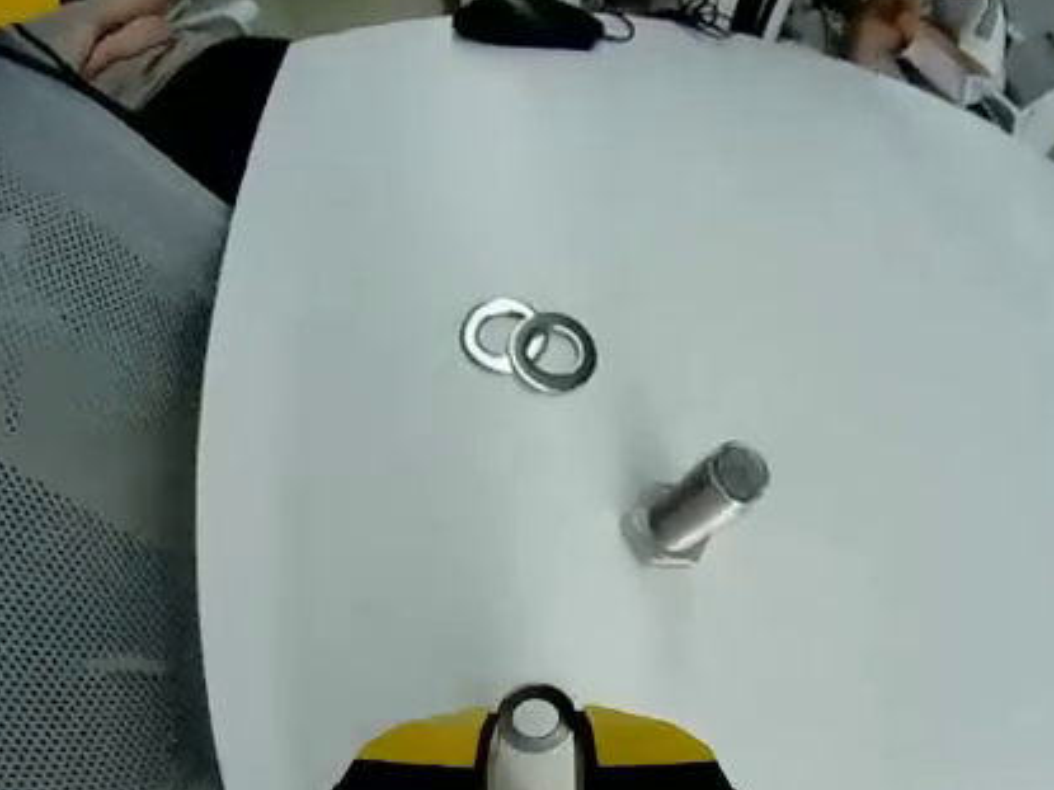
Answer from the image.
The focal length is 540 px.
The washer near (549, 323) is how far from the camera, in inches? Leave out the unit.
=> 8.9
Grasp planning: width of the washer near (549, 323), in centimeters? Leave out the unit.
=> 3.8
